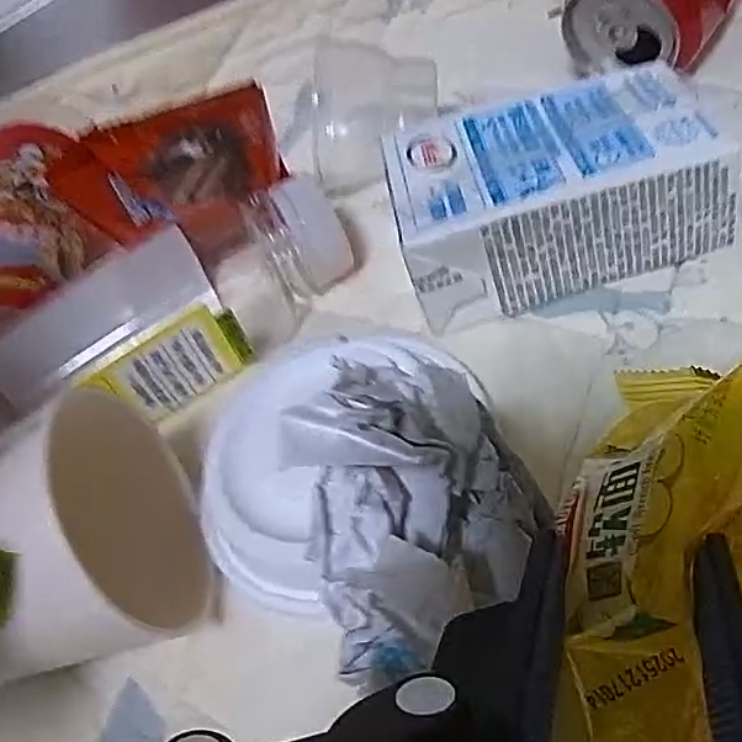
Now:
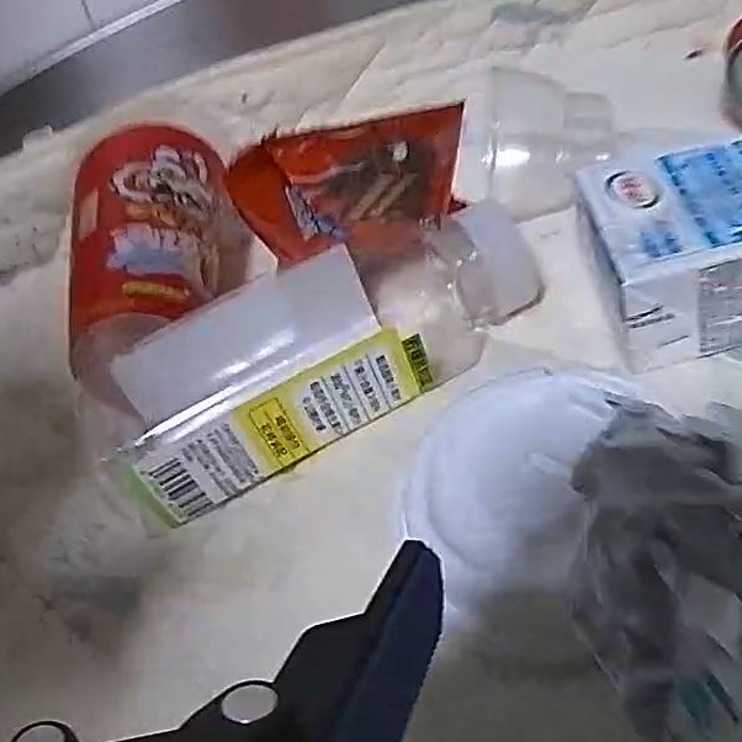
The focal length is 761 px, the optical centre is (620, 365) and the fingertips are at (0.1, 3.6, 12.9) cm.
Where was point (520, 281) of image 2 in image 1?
[333, 251]
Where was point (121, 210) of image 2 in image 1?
out of view
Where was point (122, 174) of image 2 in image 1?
out of view
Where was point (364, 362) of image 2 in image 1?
[180, 339]
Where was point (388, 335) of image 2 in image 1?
[202, 312]
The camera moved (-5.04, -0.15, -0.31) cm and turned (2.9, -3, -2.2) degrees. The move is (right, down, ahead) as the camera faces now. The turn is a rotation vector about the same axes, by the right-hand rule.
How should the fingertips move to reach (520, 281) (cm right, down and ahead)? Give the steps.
In image 1: (333, 251)
Lens distortion: too large to triangulate
Depth ~ 25.3 cm
Right of the camera = (x - centre x) * depth / focal length = (520 - 620) * 25.3 / 761 = -3.3 cm
Down from the camera = (y - centre y) * depth / focal length = (281 - 365) * 25.3 / 761 = -2.8 cm
From the fingertips = (right, down, depth) - fingertips = (-3.3, -2.8, 25.3) - (0.1, 3.6, 12.9) = (-3.4, -6.4, 12.4) cm
Between the fingers? no
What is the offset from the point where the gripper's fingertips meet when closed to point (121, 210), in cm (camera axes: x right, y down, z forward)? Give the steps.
In image 1: out of view, so can't triangulate
Depth ~ 24.0 cm
Right of the camera ~ -19.0 cm
Down from the camera ~ -5.9 cm
From the fingertips = (right, down, depth) - fingertips = (-19.0, -5.9, 24.0) - (0.1, 3.6, 12.9) = (-19.1, -9.5, 11.1) cm
Between the fingers? no
